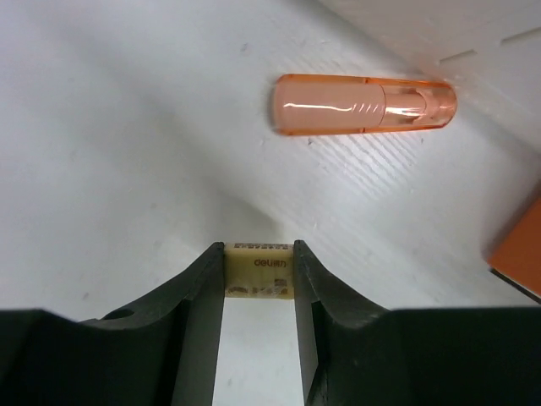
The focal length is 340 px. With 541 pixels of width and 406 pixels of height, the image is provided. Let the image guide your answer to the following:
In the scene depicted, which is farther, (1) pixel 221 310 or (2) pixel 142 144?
(2) pixel 142 144

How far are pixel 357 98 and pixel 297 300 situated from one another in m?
0.087

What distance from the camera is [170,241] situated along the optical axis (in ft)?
0.540

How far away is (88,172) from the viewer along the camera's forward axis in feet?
0.503

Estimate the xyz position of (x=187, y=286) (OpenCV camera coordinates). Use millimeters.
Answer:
(-24, 23, 94)

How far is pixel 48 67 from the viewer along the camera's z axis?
141mm

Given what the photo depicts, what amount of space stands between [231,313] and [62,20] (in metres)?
0.154

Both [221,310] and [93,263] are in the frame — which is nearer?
[221,310]

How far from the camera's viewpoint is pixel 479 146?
16.3 centimetres

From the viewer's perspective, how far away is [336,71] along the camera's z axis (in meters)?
0.149

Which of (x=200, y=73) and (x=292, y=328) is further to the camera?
(x=292, y=328)

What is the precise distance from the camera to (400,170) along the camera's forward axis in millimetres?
163

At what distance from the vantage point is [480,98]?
15.4 centimetres

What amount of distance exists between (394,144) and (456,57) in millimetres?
44

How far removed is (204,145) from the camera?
154 mm

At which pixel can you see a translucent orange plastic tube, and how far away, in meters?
(363,103), 0.142 meters

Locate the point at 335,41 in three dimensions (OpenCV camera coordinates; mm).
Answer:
(28, -72, 146)

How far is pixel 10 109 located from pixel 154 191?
0.229 ft
